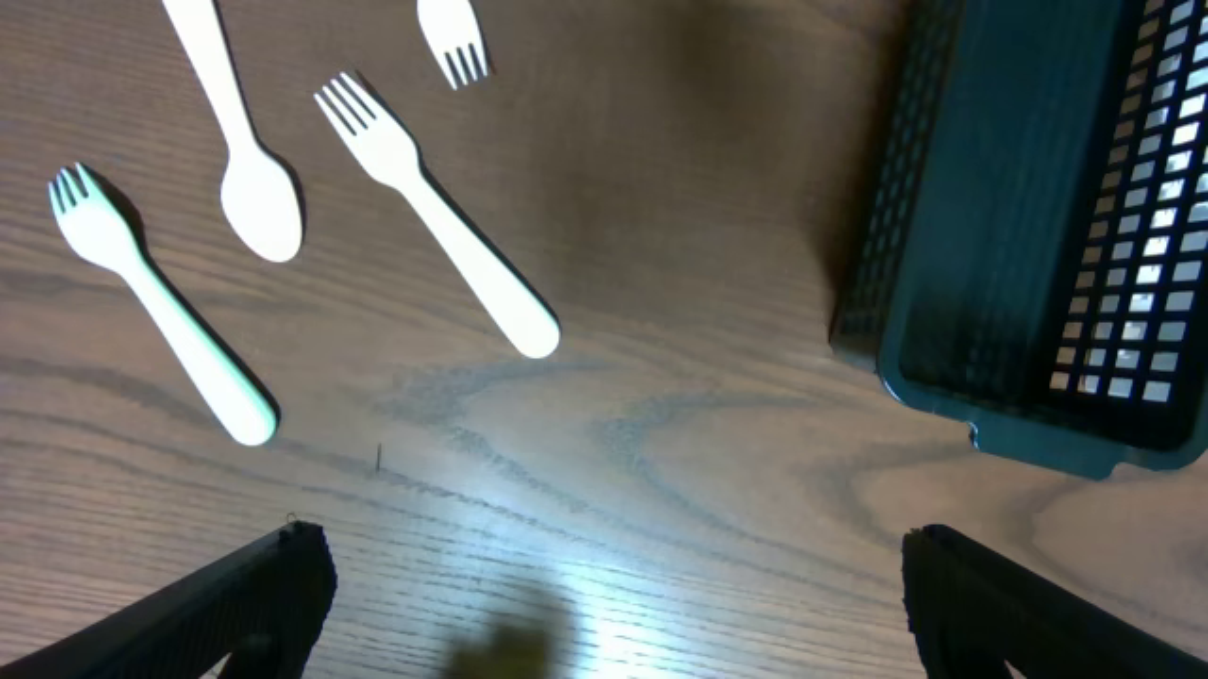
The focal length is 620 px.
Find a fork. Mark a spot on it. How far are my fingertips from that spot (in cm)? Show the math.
Where the fingertips would meet: at (603, 557), depth ≈ 9.5 cm
Fork: at (380, 142), depth ≈ 29.1 cm
Ahead = object depth - fingertip depth = 29.1 - 9.5 = 19.6 cm
Right of the fingertips ≈ -10.8 cm
Down from the fingertips ≈ -12.8 cm
Distance = √(ahead² + right² + down²) = √(19.6² + (-10.8)² + (-12.8)²) = 25.8 cm
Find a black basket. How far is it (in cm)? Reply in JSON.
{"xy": [1022, 312], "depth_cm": 30.2}
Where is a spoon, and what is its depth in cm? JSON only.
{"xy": [261, 208], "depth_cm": 28.9}
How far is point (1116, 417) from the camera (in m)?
0.251
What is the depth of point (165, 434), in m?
0.291
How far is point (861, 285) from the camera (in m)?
0.277
